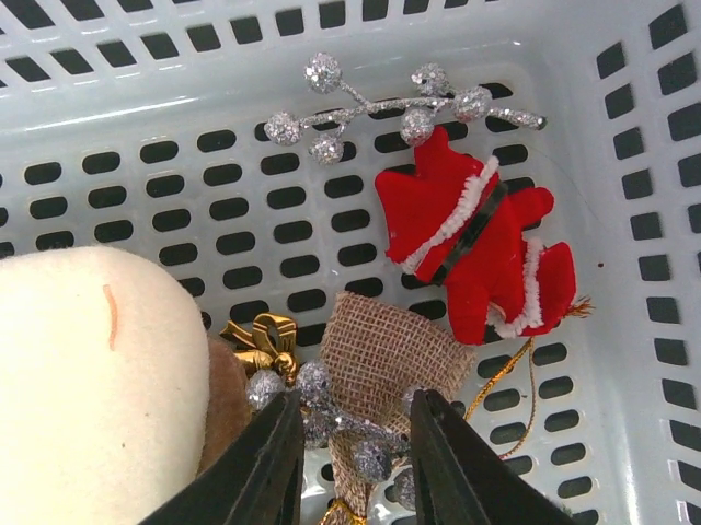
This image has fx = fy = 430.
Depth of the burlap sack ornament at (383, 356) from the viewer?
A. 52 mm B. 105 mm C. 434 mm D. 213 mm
B

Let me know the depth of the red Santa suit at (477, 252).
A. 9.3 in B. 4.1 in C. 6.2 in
B

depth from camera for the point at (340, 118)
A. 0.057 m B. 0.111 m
B

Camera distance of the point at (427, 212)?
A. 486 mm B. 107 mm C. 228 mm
B

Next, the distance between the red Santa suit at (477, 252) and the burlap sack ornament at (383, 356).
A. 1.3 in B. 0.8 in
A

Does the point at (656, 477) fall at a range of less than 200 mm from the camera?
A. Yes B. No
A

